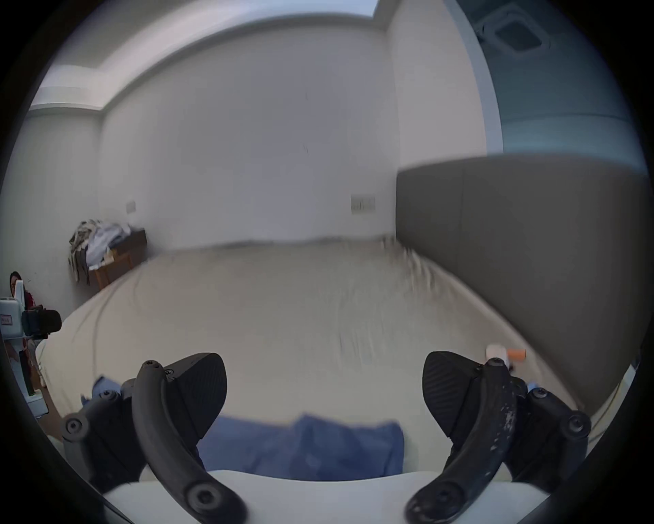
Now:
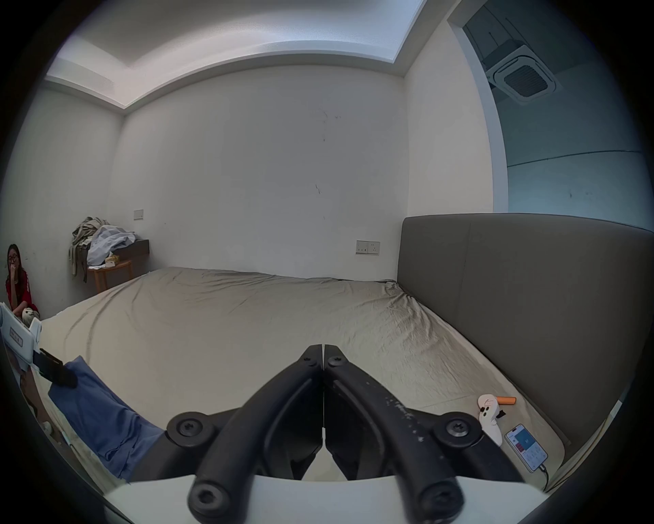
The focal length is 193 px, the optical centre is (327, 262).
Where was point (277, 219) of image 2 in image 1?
[267, 186]
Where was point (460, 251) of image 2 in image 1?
[456, 197]
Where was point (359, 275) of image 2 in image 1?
[356, 232]
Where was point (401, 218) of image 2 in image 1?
[394, 170]
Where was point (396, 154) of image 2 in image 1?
[383, 108]
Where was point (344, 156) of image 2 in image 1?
[329, 115]
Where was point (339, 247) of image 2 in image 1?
[333, 206]
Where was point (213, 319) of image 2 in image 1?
[212, 291]
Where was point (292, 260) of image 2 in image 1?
[287, 225]
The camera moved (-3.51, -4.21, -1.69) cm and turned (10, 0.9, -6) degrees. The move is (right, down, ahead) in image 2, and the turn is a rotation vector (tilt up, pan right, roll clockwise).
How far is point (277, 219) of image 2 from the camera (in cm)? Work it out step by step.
Same point in image 1: (267, 186)
Lens distortion: small
Corrected for the turn = (267, 186) rotated by (-10, -0.9, 6) degrees = (273, 217)
Parallax in x = 273 - 277 = -4 px, too small to triangulate
Estimated depth: about 133.4 cm
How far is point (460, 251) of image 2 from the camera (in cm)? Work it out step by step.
Same point in image 1: (456, 197)
Lens distortion: too large to triangulate
Estimated depth: about 67.7 cm
